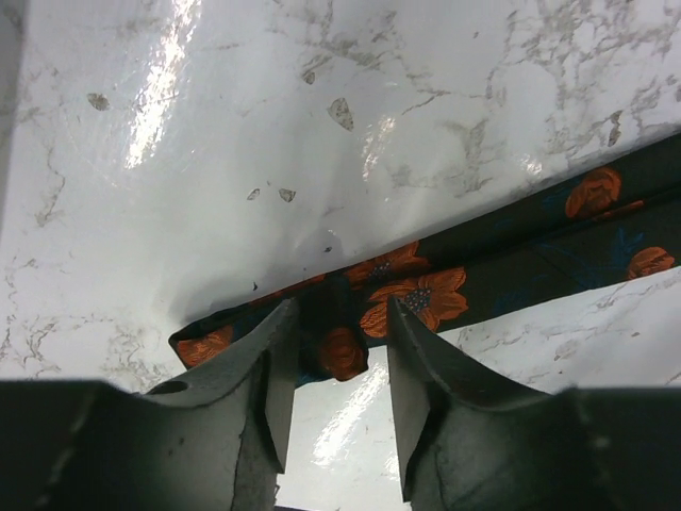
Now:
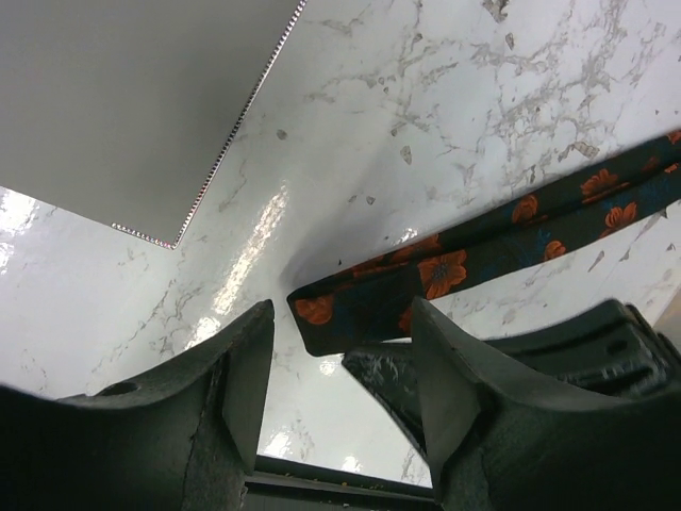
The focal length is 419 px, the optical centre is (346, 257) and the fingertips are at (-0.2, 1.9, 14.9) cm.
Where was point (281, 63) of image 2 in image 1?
out of view
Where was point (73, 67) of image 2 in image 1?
out of view
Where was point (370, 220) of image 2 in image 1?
[293, 226]
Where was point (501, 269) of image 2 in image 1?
[540, 295]
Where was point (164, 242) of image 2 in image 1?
out of view
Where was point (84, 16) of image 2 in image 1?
out of view
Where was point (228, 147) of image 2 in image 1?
[13, 131]
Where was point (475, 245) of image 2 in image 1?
[482, 260]
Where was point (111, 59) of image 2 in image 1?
out of view
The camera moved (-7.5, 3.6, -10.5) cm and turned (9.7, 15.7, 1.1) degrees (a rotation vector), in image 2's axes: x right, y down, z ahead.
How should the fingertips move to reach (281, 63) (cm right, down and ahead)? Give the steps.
Same point in image 1: out of view, so can't triangulate
Estimated depth ≈ 19.9 cm
Right of the camera = (x − centre x) × depth / focal length = (281 − 346) × 19.9 / 419 = -3.1 cm
Down from the camera = (y − centre y) × depth / focal length = (63 − 257) × 19.9 / 419 = -9.2 cm
Offset = (right, down, depth) − fingertips = (-3.1, -9.2, 19.9) − (-0.2, 1.9, 14.9) = (-2.9, -11.1, 5.0) cm
Is that point where the fingertips would close? no
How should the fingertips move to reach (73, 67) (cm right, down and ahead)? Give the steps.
Same point in image 1: out of view, so can't triangulate
Estimated depth ≈ 14.2 cm
Right of the camera ≈ -9.4 cm
Down from the camera ≈ -6.5 cm
Offset = (right, down, depth) − fingertips = (-9.4, -6.5, 14.2) − (-0.2, 1.9, 14.9) = (-9.2, -8.4, -0.7) cm
Is that point where the fingertips would close? no
